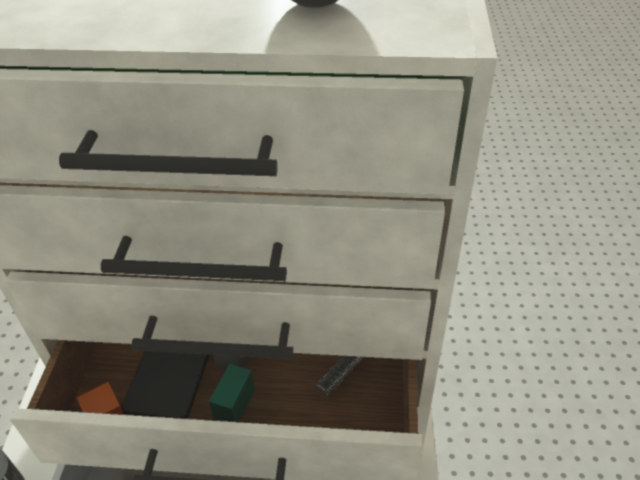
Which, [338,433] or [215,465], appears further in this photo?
[215,465]

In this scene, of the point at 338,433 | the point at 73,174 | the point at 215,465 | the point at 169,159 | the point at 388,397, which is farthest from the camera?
the point at 388,397

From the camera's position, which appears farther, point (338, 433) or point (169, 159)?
point (338, 433)

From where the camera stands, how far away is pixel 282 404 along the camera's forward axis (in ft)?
2.255

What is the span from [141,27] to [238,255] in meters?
0.188

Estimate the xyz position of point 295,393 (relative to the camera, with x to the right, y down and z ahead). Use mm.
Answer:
(-27, 167, 696)

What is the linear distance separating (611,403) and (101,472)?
4.508 feet

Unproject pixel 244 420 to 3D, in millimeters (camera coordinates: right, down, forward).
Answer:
(-80, 190, 675)

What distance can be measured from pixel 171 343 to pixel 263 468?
0.159 meters

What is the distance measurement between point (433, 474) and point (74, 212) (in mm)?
507

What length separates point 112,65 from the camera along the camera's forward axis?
419 mm

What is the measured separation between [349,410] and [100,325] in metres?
0.270

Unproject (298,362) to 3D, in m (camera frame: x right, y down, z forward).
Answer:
(-0.024, 0.139, 0.725)

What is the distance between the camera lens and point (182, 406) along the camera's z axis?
2.227ft

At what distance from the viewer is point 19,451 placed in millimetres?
784

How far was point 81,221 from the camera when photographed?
1.666 ft

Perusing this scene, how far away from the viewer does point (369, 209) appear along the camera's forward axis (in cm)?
47.4

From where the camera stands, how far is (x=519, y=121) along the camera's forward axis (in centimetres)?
256.0

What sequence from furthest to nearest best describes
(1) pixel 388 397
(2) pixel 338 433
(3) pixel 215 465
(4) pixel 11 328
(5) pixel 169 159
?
(4) pixel 11 328 → (1) pixel 388 397 → (3) pixel 215 465 → (2) pixel 338 433 → (5) pixel 169 159

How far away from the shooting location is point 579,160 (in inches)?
93.53

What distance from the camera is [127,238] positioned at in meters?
0.514

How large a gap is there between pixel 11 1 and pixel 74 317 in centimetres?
28.1

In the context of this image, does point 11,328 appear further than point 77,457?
Yes
